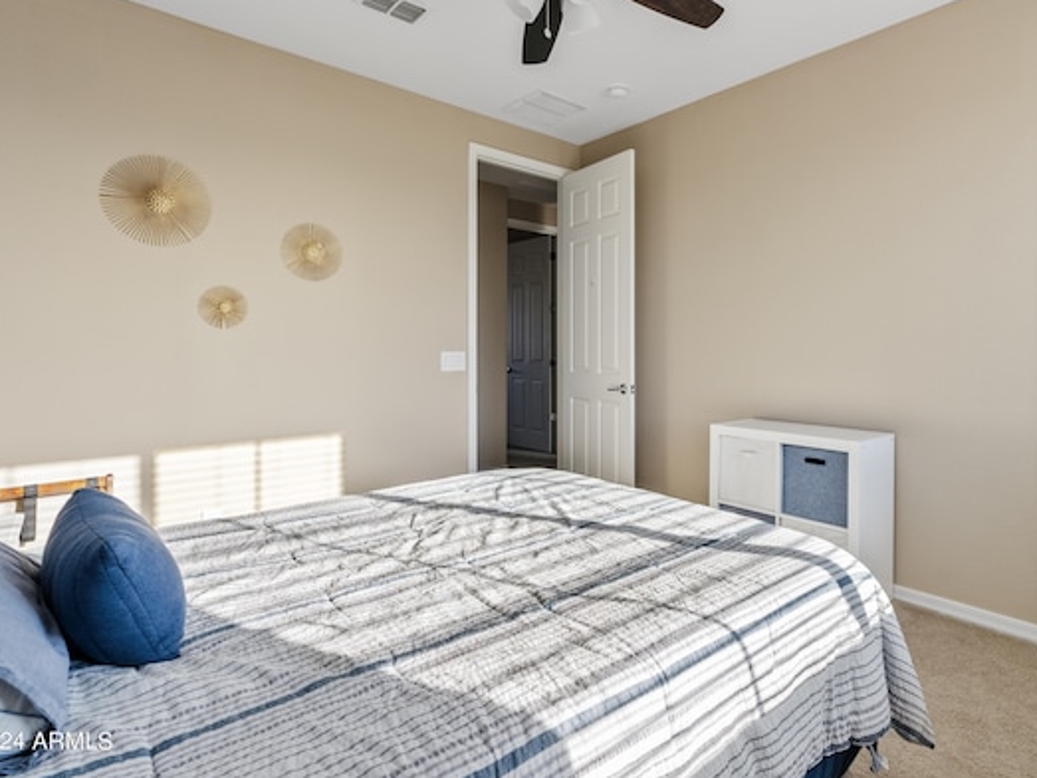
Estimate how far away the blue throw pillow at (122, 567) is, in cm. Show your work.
Edges: (110, 493), (110, 665)
True size ≈ 28.2 cm
Size in pixels = 665 - 493 = 172 px
Focal length ≈ 610 px
Depth = focal length · true size / size in pixels = 610 · 28.2 / 172 = 100.0 cm
